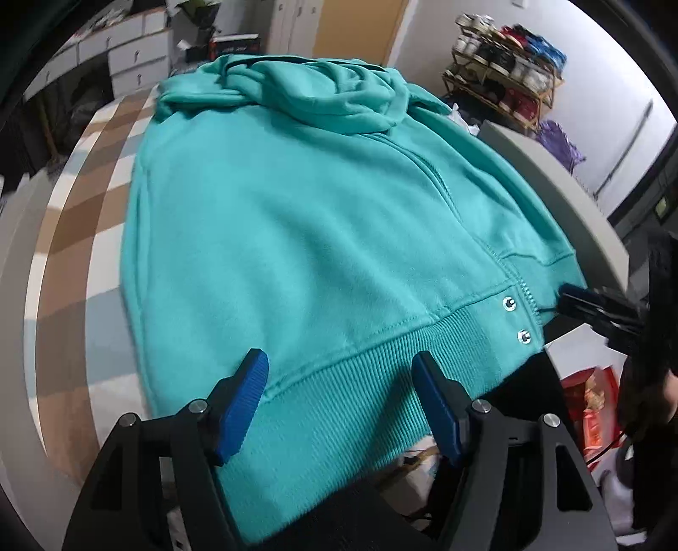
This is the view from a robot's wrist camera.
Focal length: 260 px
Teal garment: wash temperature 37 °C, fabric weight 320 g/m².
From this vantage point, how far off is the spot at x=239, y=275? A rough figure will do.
around 13 centimeters
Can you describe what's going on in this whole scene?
A teal sweatshirt-like garment is spread over a surface with a brown, white and pale blue checked cover, with gripper fingers in front of it and another gripper at the right. Behind it are white drawers, a cabinet and a rack full of shoes. A red item sits lower down on the right.
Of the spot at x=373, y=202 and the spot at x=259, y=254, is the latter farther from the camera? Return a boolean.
false
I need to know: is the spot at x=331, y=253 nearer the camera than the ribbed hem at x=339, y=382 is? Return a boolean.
false
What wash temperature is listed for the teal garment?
37 °C
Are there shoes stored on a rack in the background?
Yes, on a tiered rack.
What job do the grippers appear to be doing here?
Handling a garment, perhaps folding or straightening it.
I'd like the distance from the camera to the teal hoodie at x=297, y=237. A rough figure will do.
around 15 centimeters
